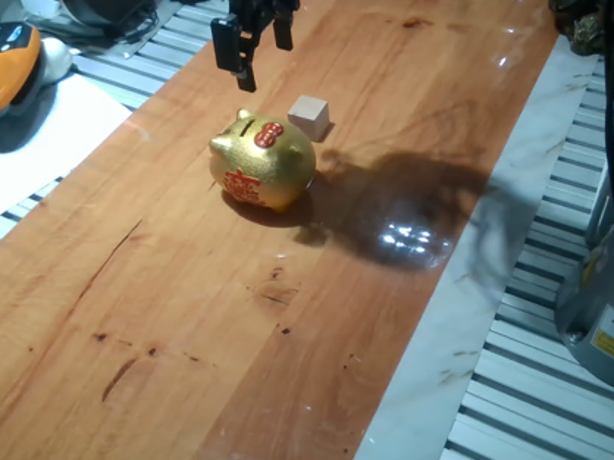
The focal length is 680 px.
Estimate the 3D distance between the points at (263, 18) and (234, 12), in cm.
3.4
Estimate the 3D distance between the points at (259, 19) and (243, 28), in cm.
2.4
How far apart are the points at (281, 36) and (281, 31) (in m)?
0.007
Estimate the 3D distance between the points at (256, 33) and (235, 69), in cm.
4.8
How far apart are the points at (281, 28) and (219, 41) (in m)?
0.124
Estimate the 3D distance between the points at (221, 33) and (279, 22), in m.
0.125
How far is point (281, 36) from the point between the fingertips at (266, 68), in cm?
4.8
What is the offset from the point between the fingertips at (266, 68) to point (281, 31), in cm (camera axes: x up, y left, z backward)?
4.7, -1.8, -0.6
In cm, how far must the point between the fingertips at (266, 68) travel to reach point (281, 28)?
5.3
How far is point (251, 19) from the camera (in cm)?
75.3
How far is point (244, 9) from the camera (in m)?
0.736
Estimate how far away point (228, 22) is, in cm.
72.3
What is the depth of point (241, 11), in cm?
73.6
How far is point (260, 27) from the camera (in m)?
0.764
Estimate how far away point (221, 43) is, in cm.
73.8
